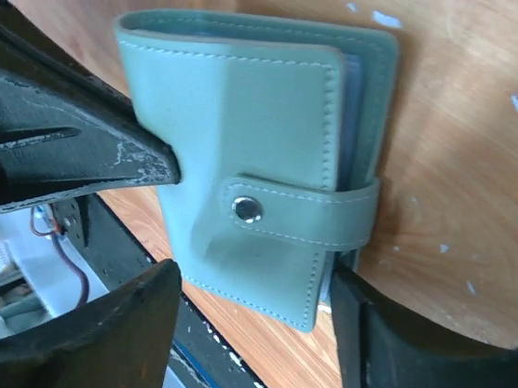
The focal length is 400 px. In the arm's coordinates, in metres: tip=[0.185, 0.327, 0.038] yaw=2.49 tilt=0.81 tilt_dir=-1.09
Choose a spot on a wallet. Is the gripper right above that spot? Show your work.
Wallet: pixel (261, 90)
Where the gripper would land: (253, 269)
Offset right in the picture: about 0.007 m
Offset up in the picture: about 0.066 m
Picture right, in the arm's axes = (cos(yaw), sin(yaw)) = (cos(2.49), sin(2.49)) = (-0.795, 0.606)
Picture up, in the arm's axes = (-sin(yaw), cos(yaw)) = (-0.606, -0.795)
Move = offset right * picture right + offset up * picture up = 0.007 * (-0.795, 0.606) + 0.066 * (-0.606, -0.795) = (-0.046, -0.048) m
New position = tip + move = (0.185, 0.327) + (-0.046, -0.048) = (0.139, 0.279) m
Length of the move = sqrt((-0.046)^2 + (-0.048)^2) = 0.066 m
Lined up (within 0.02 m)? 0.066 >= 0.02, so no
